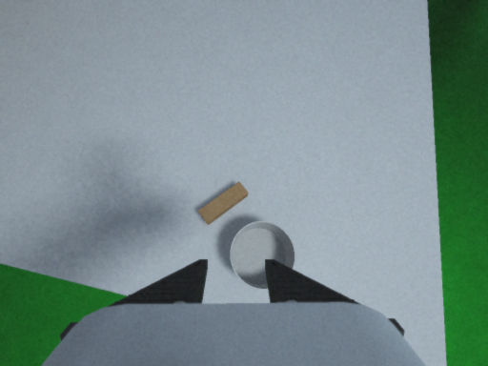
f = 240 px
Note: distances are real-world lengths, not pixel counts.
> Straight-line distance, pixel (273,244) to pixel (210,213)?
106 mm
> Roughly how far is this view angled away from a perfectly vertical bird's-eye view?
20 degrees
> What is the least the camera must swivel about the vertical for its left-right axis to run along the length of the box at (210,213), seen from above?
38 degrees
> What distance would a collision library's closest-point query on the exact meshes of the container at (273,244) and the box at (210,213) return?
40 mm
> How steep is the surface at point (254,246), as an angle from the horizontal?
0 degrees
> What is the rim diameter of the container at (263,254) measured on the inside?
83 mm
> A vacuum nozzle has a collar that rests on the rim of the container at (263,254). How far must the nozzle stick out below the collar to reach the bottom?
46 mm
